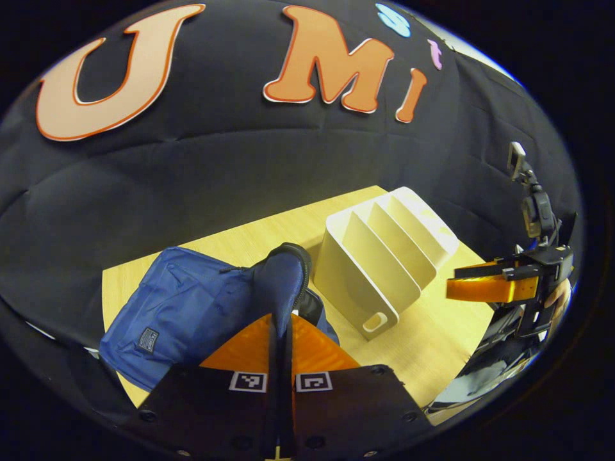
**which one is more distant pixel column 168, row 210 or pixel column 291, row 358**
Pixel column 168, row 210.

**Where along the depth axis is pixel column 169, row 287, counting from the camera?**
29.3cm.

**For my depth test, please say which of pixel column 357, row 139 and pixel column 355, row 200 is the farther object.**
Pixel column 355, row 200.

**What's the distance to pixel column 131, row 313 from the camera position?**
22.4cm.

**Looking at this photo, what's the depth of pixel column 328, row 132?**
48.8cm.

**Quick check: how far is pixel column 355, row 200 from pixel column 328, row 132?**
36.2cm.

